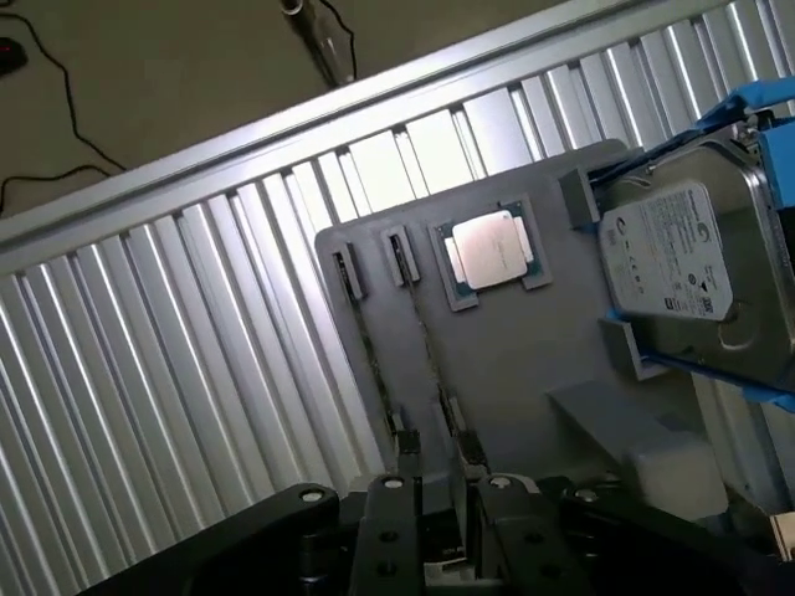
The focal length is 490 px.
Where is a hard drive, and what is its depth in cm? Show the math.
Pixel: (697, 266)
Edges: (666, 155), (731, 376)
Size in the image = √((731 − 666)² + (376 − 155)²) = 230 px
Real size ≈ 9.9 cm
Distance = focal length × real size / size in the image = 490 × 9.9 / 230 = 21.1 cm
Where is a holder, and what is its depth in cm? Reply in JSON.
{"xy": [522, 360], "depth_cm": 31.4}
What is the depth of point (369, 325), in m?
0.318
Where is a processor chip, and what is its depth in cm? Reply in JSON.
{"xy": [491, 248], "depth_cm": 29.8}
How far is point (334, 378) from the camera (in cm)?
33.2
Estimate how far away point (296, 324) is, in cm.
33.1
